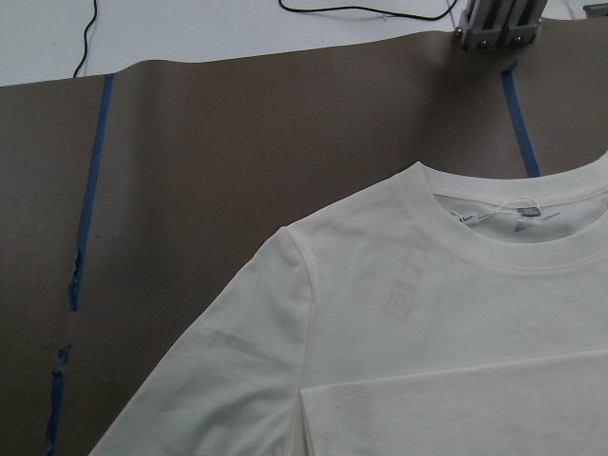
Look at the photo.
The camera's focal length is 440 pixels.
**By what amount is the spot at (369, 131) deeper than the spot at (581, 371)? Use inches. Number only.**
4.0

**Hey, which is nearer the camera, the spot at (509, 302) or the spot at (146, 186)?**
spot at (509, 302)

**From this vantage point, how far off is the spot at (339, 341)? Use inches. Number only.**
13.1

**Tell me the distance from the viewpoint to the spot at (561, 397). Use inches. Number only.**
12.0

**Taking depth into account, what's the distance between the spot at (581, 371) and the spot at (369, 131)? Use inches. Number only.**
10.1

**Tell me how far into the scene the spot at (410, 341) sits, measured from the camera. Use inches. Number only.**
12.9

**In the actual world, the spot at (146, 186) is how far from the spot at (339, 341)? Use inches. Number only.**
8.9

**The spot at (561, 397) from the spot at (410, 341), distance? Use inches. Number only.**
4.2

